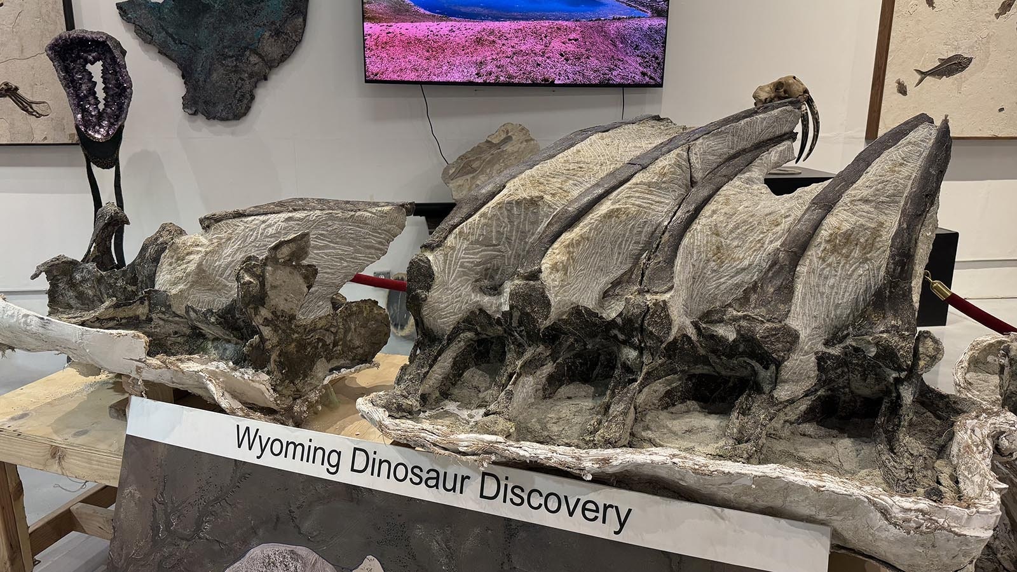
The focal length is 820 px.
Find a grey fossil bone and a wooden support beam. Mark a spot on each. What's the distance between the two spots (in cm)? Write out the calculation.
Grey fossil bone: pixel (489, 159), depth ≈ 391.2 cm
Wooden support beam: pixel (71, 520), depth ≈ 250.8 cm
Gap across the image ≈ 180.9 cm
Depth gap = 391.2 - 250.8 = 140.4 cm
Distance = sqrt(gap across the image^2 + depth gap^2) = sqrt(180.9^2 + 140.4^2) = 229.0 cm
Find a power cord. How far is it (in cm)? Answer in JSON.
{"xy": [431, 122], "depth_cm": 400.6}
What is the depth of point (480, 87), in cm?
397.0
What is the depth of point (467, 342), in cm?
197.4
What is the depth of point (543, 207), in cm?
194.6
